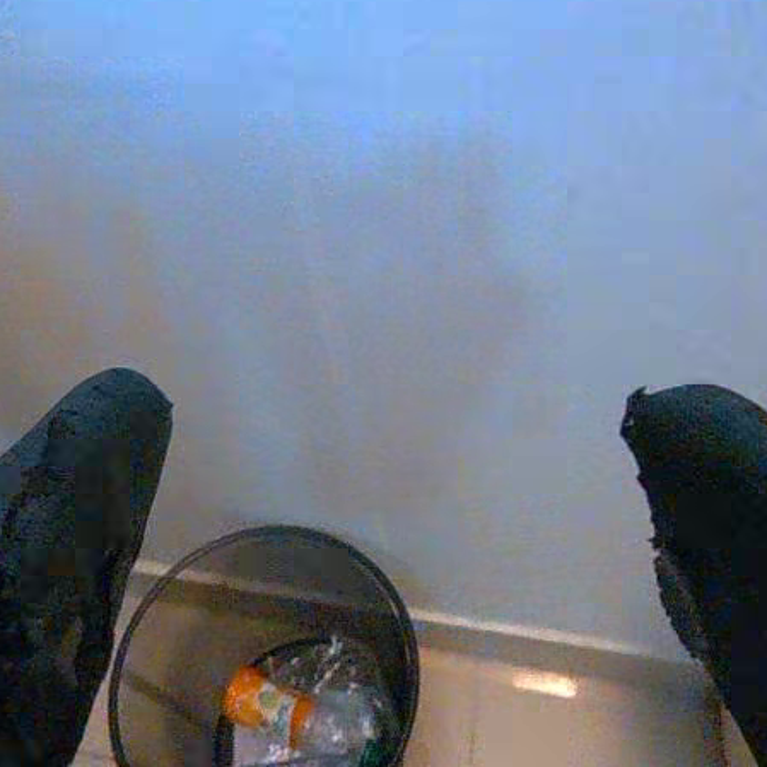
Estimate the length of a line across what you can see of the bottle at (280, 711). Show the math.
Real size ≈ 16.9 cm
Opposite edges: (224, 697), (378, 735)
Apparent size = sqrt((378 - 224)^2 + (735 - 697)^2) = 159 px
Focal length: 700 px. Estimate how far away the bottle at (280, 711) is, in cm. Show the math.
Distance from the camera = focal length * real size / apparent size = 700 * 16.9 / 159 = 74.4 cm
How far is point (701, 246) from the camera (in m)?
0.326
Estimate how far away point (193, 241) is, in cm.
39.6
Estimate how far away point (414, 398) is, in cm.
46.2
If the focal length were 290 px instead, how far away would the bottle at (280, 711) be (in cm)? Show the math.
Distance from the camera = focal length * real size / apparent size = 290 * 16.9 / 159 = 30.8 cm
